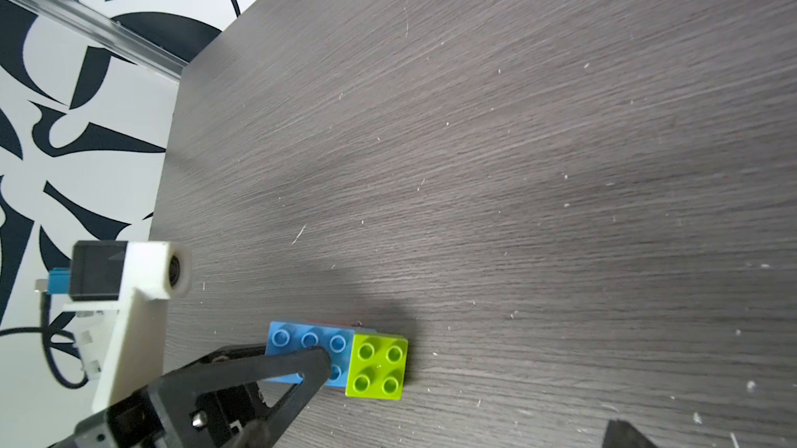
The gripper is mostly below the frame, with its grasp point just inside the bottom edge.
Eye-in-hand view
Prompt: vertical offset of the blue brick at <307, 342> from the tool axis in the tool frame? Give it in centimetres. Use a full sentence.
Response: The up/down move of the end effector in its own frame that lines it up with the blue brick at <307, 342> is 5.2 cm down.

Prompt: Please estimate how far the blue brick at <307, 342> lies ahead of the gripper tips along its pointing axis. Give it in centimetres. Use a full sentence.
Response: The forward distance from the fingertips along the gripper's axis to the blue brick at <307, 342> is 9.3 cm.

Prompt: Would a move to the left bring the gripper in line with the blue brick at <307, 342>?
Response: yes

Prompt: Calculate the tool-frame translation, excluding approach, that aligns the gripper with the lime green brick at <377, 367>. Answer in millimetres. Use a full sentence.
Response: The in-plane displacement from the gripper axis to the lime green brick at <377, 367> amounts to 42 mm to the left and 62 mm down.

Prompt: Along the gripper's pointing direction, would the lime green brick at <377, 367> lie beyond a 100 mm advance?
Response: no

